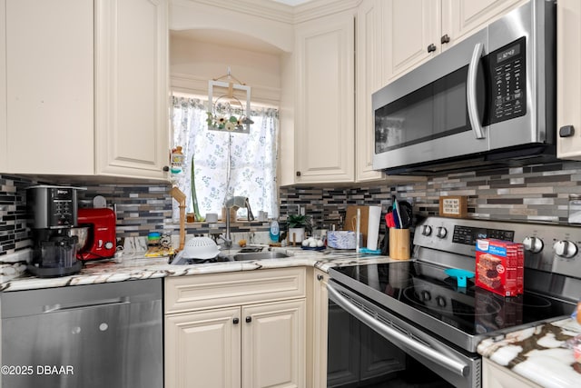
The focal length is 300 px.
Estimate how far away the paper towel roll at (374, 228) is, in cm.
184.1
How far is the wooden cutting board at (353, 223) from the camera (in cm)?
217.6
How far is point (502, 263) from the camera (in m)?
1.045
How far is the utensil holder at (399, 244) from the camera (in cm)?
164.6
